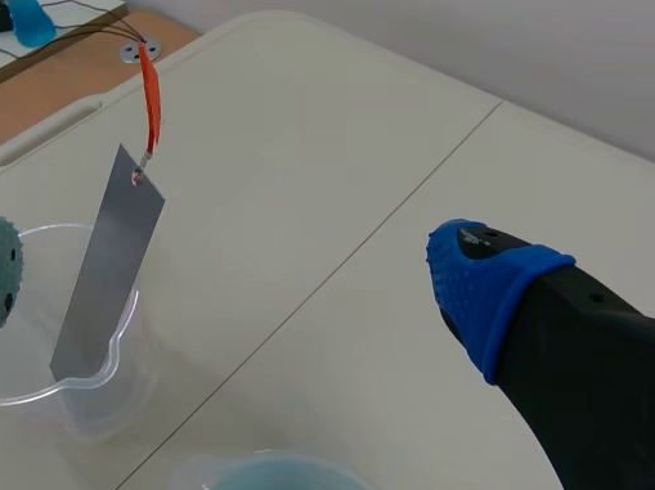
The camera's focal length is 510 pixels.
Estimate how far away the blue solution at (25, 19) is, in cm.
87.0
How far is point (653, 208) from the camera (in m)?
0.344
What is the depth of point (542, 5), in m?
0.486
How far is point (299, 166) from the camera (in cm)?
38.5
